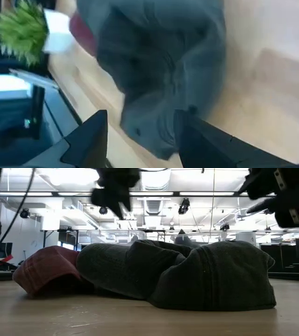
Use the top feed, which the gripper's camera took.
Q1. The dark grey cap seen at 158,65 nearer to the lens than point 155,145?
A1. No

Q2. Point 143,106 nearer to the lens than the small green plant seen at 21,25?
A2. Yes

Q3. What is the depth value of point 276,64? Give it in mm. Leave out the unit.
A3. 194

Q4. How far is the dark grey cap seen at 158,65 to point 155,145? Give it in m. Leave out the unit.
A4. 0.097

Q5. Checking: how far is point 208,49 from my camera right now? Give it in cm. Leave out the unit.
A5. 17.5

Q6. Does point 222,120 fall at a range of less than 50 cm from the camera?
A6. Yes

